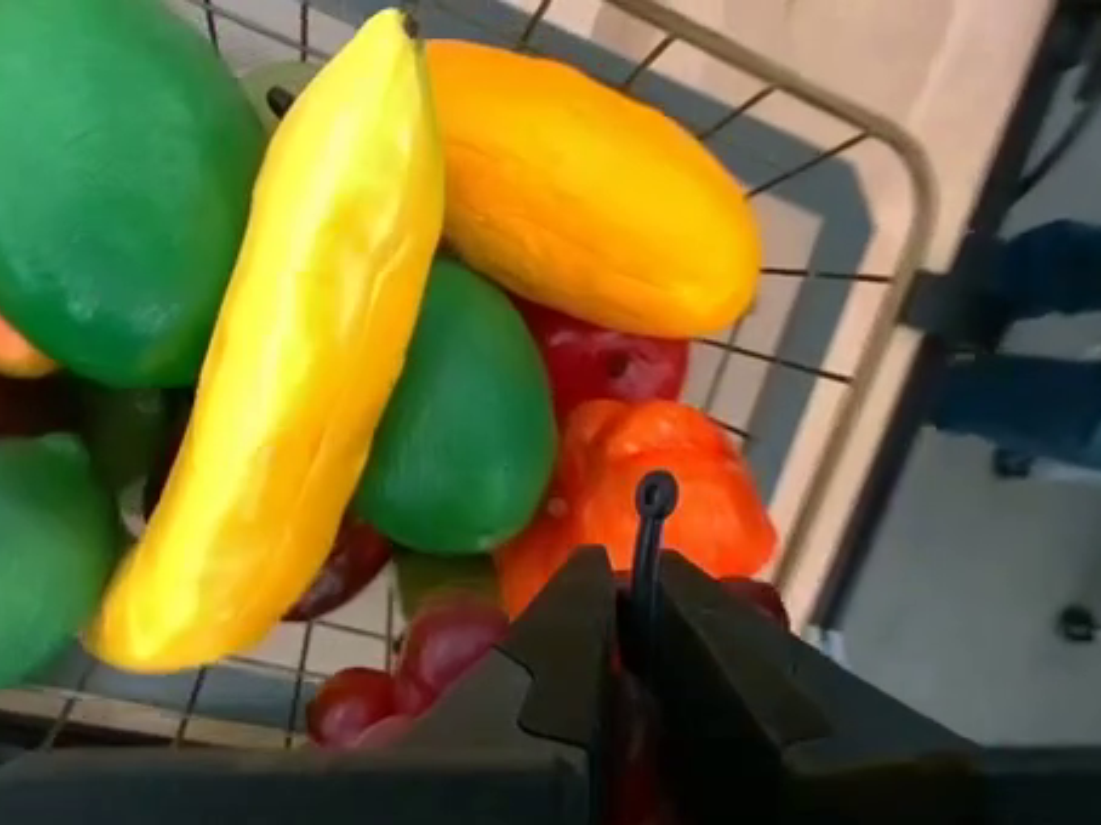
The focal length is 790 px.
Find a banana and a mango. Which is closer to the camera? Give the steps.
Banana: at (297, 365), depth ≈ 14.3 cm
Mango: at (585, 180), depth ≈ 18.5 cm
Compare the depths: 14.3 < 18.5
Closer to the camera: banana
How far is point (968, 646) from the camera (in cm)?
150.4
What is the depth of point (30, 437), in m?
0.196
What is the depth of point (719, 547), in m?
0.180
